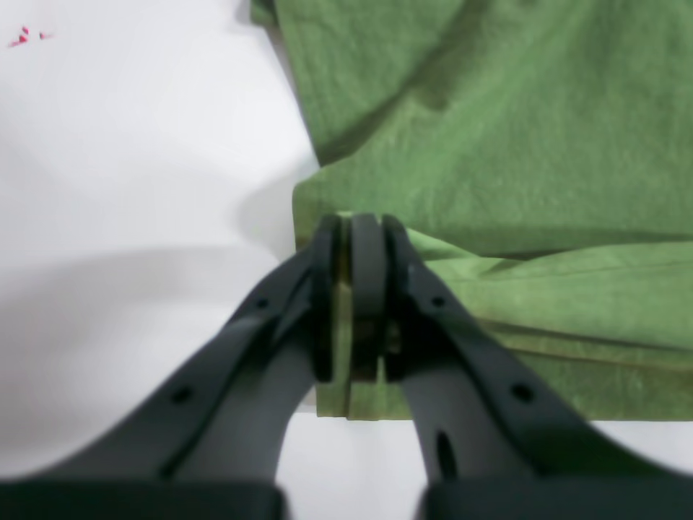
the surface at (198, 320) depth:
8 inches.
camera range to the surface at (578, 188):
8 inches.
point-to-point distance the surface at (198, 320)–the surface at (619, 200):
9 inches.
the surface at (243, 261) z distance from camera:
8 inches.
